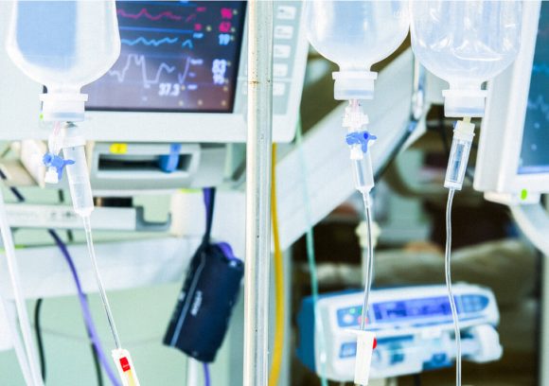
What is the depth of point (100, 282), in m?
1.244
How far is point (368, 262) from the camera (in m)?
1.293
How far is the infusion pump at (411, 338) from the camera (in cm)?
172.4
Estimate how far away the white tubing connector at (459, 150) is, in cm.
133.1
